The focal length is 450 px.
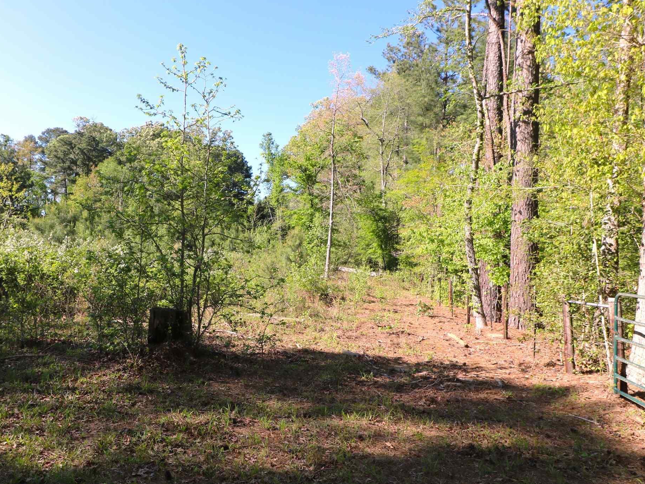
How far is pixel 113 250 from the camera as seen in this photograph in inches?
226

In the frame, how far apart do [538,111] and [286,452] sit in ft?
19.9

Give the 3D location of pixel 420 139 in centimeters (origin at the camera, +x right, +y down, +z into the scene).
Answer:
(476, -523, 2346)

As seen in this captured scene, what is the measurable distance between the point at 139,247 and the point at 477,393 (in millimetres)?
4718

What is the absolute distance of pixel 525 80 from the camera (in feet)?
31.0

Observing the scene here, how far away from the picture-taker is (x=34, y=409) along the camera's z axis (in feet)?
14.0

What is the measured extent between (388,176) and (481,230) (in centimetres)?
2014

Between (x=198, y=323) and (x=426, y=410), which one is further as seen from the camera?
(x=198, y=323)

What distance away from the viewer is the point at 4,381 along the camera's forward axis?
4.95 m

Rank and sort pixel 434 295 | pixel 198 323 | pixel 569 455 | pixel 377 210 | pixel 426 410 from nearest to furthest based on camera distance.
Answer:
pixel 569 455, pixel 426 410, pixel 198 323, pixel 434 295, pixel 377 210

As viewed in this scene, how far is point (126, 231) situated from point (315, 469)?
367cm

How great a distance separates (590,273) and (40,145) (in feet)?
184

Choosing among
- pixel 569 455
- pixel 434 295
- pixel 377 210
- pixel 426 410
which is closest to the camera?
pixel 569 455

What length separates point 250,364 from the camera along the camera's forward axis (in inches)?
257

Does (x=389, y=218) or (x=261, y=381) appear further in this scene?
(x=389, y=218)

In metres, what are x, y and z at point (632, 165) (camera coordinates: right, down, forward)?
(3.47, -0.89, 5.68)

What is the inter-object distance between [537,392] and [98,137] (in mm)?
43910

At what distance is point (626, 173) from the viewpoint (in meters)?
5.69

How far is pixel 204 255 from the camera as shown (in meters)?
6.02

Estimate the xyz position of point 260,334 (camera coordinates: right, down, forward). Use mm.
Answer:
(-1114, 1569, 7728)

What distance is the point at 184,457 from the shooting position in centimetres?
372

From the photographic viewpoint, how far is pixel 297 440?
4.24 metres

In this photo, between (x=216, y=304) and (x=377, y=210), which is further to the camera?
(x=377, y=210)
